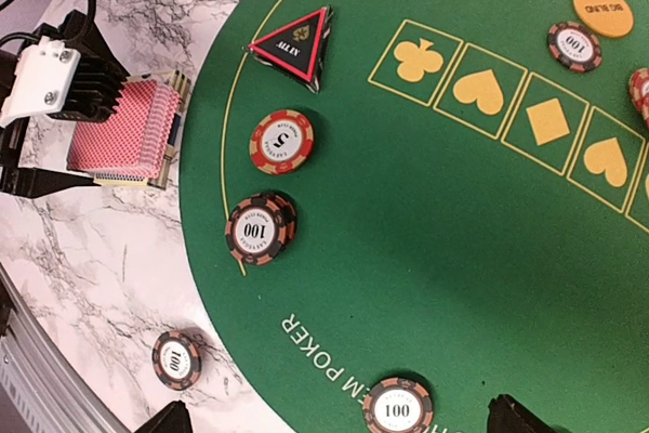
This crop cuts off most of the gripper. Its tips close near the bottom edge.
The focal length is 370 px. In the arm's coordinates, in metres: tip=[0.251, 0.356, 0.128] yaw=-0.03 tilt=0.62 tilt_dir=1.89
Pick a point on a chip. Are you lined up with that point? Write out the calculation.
Chip: at (397, 406)
Where the gripper would land, going straight down: (387, 351)
Offset right in the picture ≈ 0.007 m
Offset up in the picture ≈ -0.031 m
Picture right, in the arm's axes = (cos(yaw), sin(yaw)) = (cos(-0.03), sin(-0.03)) = (1.000, -0.030)
Picture up, in the arm's axes = (-sin(yaw), cos(yaw)) = (0.030, 1.000)
Move = offset right × picture right + offset up × picture up = 0.007 × (1.000, -0.030) + (-0.031) × (0.030, 1.000) = (0.006, -0.031) m
Target = tip + move = (0.251, 0.356) + (0.006, -0.031) = (0.257, 0.325) m
Distance to move = √(0.006² + (-0.031)²) = 0.032 m
Lined up (within 0.02 m)? 0.032 ≥ 0.02, so no
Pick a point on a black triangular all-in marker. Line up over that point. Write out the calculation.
Black triangular all-in marker: at (294, 49)
Where the gripper would land, going straight down: (387, 351)
Offset right in the picture ≈ -0.053 m
Offset up in the picture ≈ 0.192 m
Picture right, in the arm's axes = (cos(yaw), sin(yaw)) = (cos(-0.03), sin(-0.03)) = (1.000, -0.030)
Picture up, in the arm's axes = (-sin(yaw), cos(yaw)) = (0.030, 1.000)
Move = offset right × picture right + offset up × picture up = -0.053 × (1.000, -0.030) + 0.192 × (0.030, 1.000) = (-0.047, 0.194) m
Target = tip + move = (0.251, 0.356) + (-0.047, 0.194) = (0.204, 0.550) m
Distance to move = √((-0.047)² + 0.194²) = 0.200 m
Lined up already (within 0.02 m)? 0.200 ≥ 0.02, so no
